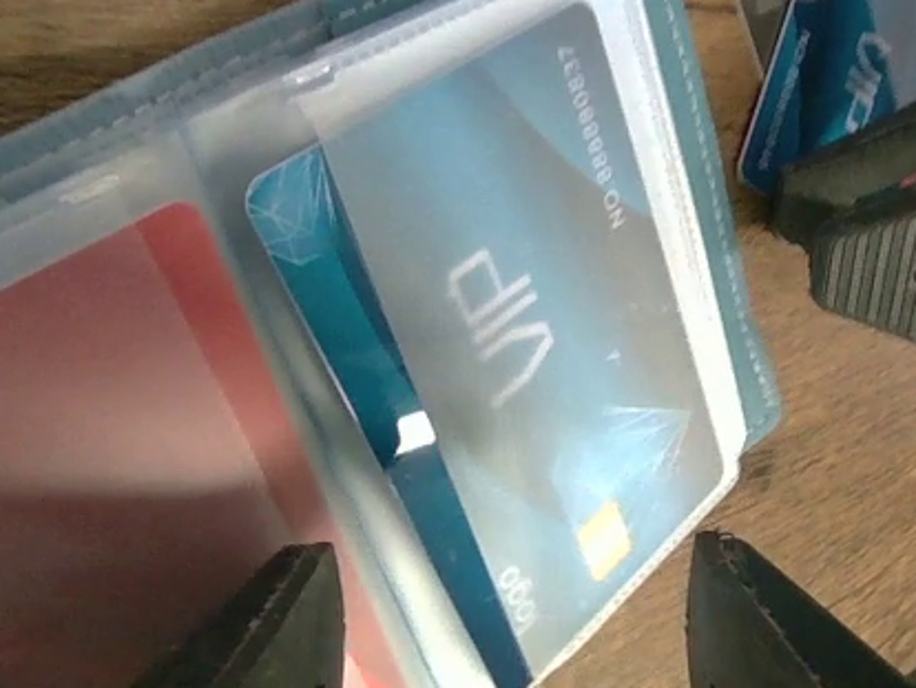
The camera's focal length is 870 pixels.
State the up/down offset of the red card at pixel x=38, y=423 from the gripper's pointing line in the gripper frame. Measure in m. No need to be exact. Return JSON. Use signs: + is down.

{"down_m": -0.03}

What is the remaining forward travel for the fingers to reach the blue VIP card at pixel x=523, y=379? Measure in m. No need to be exact. Return JSON.

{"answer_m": 0.03}

need to line the fingers up with the red card at pixel x=38, y=423, which way, left or right? Return JSON.

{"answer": "left"}

lateral/vertical alignment correction for the blue VIP card at pixel x=523, y=379
Measure in m. No need to be exact. Return JSON. Count right and down as positive.

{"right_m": 0.00, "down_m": -0.01}

What is the distance between the camera and the red card at pixel x=38, y=423? Measure in m. No need to be exact. Return JSON.

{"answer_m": 0.08}

